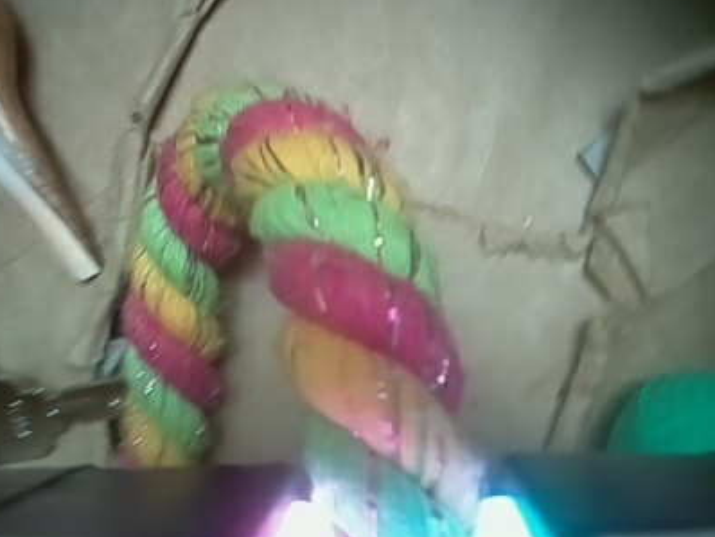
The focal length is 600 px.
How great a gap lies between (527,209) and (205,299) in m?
0.074

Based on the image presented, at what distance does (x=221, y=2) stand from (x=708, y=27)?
11.4cm

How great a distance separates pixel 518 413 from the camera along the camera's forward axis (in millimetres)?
129

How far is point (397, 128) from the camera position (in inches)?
5.36

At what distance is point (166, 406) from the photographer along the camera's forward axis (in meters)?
0.122

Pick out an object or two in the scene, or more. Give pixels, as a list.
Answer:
- multicolored rope [370, 378]

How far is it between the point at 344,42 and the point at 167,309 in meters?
0.072

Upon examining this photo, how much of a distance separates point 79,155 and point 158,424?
0.064 m

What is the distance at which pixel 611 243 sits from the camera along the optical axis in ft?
0.431

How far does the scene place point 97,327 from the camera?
13.2 centimetres

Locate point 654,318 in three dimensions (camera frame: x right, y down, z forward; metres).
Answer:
(0.068, 0.011, 0.131)

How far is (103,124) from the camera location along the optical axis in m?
0.137

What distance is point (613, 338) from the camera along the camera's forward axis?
13.1 centimetres

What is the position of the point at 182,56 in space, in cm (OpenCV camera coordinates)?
(-4.0, -4.9, 13.8)

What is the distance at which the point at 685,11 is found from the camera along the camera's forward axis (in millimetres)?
135
